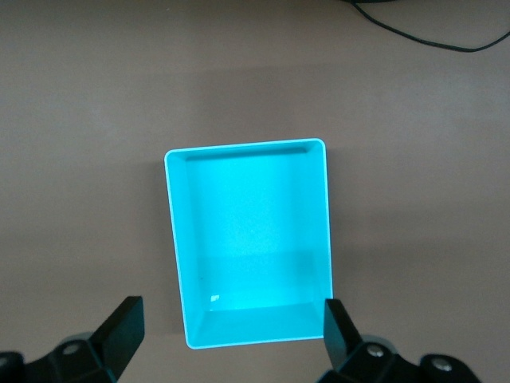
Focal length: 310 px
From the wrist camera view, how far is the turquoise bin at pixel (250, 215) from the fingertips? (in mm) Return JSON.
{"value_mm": 406}
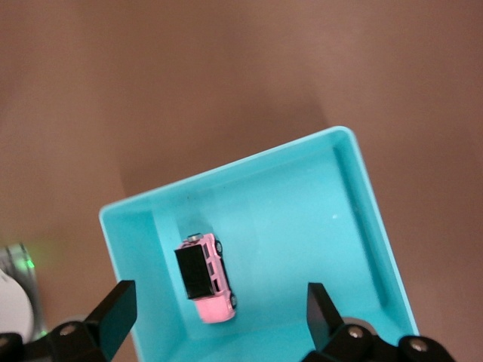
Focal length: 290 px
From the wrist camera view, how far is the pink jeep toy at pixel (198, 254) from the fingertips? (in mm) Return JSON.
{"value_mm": 228}
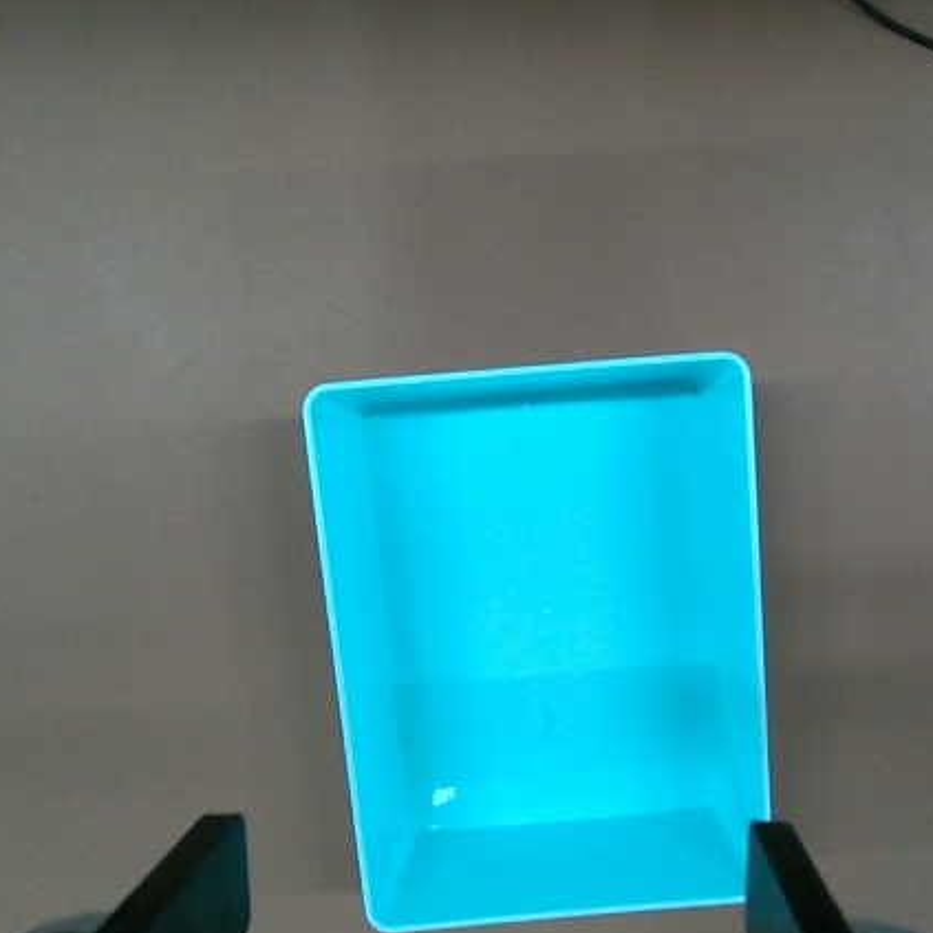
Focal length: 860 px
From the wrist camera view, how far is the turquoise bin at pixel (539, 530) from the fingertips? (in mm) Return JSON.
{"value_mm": 406}
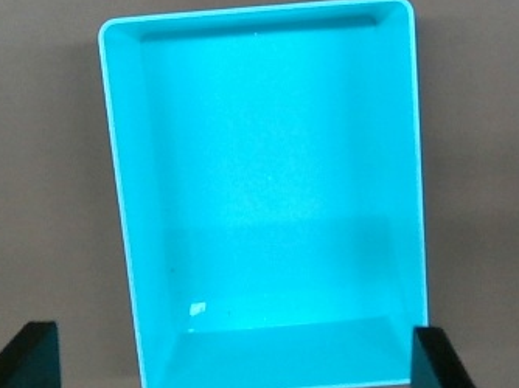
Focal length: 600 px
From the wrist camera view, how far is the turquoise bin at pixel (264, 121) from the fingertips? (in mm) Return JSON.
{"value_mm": 406}
